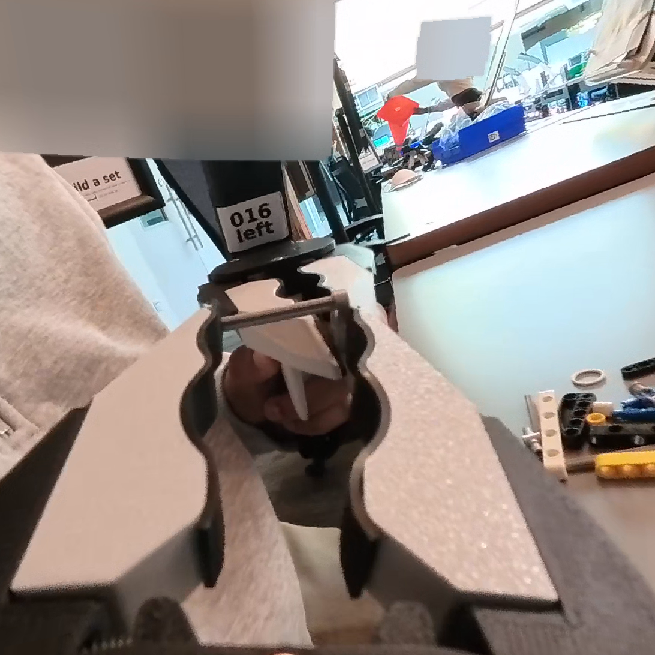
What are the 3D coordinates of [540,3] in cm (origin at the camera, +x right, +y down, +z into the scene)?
(212.2, -325.7, 532.4)

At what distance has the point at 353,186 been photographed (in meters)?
2.143

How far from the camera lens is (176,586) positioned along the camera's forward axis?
0.066 m

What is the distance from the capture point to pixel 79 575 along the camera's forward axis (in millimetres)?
60

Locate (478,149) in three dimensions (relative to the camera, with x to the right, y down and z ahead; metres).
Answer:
(0.552, -0.656, 1.909)

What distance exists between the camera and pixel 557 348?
0.334 metres

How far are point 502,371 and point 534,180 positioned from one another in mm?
559

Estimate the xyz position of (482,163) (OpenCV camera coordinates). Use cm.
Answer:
(43.6, -46.3, 146.6)

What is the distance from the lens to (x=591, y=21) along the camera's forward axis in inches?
209.47

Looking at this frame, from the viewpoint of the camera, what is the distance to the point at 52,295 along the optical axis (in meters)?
0.229

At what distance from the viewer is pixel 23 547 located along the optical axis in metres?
0.063

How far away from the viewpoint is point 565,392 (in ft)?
0.933

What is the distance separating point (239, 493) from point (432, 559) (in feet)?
0.522

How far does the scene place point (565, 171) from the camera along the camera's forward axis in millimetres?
759
